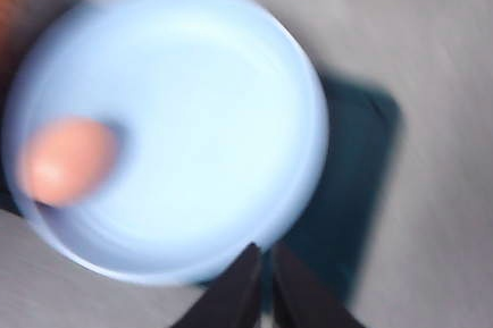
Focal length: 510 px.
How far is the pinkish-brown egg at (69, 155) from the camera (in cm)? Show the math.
Real span: about 5.8 cm
Edges: (33, 197), (99, 122)
Span in pixels = sqrt((99 - 33)^2 + (197 - 122)^2) = 100 px
Distance from the camera = focal length * real span / span in pixels = 510 * 5.8 / 100 = 29.6 cm
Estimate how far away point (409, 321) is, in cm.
30.0
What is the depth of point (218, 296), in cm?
9.4
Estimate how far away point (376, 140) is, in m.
0.340
